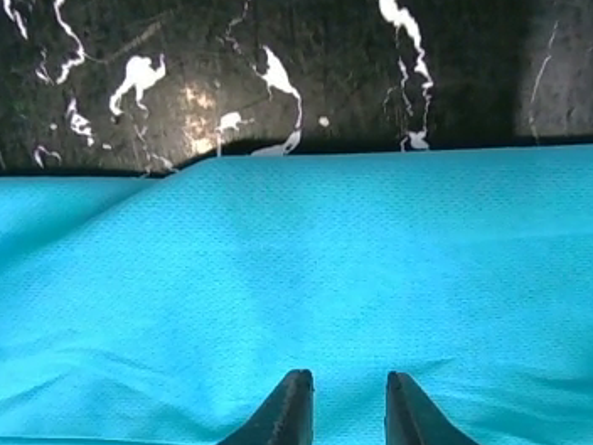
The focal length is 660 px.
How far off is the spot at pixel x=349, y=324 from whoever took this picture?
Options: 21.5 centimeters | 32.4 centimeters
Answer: 21.5 centimeters
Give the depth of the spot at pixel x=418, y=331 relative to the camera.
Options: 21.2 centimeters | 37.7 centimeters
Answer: 21.2 centimeters
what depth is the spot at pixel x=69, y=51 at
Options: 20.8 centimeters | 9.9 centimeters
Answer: 20.8 centimeters
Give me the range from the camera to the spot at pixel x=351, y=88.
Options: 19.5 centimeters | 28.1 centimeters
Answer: 19.5 centimeters
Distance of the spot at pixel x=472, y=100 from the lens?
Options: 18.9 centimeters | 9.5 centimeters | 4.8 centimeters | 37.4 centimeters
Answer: 18.9 centimeters
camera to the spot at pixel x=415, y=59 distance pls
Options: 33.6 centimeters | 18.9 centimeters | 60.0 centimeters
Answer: 18.9 centimeters
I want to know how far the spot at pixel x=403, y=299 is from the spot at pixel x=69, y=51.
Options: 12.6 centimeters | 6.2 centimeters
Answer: 12.6 centimeters
